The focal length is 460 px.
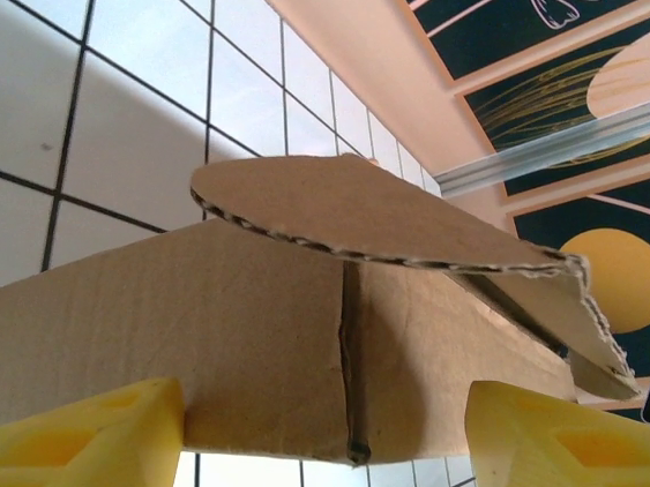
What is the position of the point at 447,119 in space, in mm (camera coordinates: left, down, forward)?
(-204, -207, 760)

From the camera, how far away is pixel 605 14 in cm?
58.0

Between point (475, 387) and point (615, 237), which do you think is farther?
point (615, 237)

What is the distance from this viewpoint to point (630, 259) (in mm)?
746

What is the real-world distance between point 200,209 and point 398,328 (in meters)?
0.240

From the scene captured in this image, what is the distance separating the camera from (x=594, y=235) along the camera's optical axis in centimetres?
78.3

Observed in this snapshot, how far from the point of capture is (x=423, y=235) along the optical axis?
79mm

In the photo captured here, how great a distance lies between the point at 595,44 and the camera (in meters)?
0.628

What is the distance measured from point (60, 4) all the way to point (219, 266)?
9.62 inches

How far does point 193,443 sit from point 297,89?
43.9 cm

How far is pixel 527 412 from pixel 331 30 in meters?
0.568

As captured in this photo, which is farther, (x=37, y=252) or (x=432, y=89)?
(x=432, y=89)

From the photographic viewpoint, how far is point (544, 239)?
82.4 centimetres

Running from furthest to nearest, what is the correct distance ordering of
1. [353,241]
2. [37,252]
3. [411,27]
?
[411,27], [37,252], [353,241]

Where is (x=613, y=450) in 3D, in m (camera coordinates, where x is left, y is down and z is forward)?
(-0.045, 0.032, 0.072)

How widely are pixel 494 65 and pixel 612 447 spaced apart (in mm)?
676

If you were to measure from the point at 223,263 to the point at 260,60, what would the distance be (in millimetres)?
374

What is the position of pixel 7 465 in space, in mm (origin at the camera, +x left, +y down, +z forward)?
(44, 31, 62)

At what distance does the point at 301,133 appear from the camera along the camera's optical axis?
467mm

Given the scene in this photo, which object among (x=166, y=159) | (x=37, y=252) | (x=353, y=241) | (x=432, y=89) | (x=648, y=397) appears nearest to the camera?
(x=353, y=241)

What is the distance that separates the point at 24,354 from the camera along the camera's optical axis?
0.149 meters

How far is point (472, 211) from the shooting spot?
2.989 feet

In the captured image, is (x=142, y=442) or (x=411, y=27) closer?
(x=142, y=442)
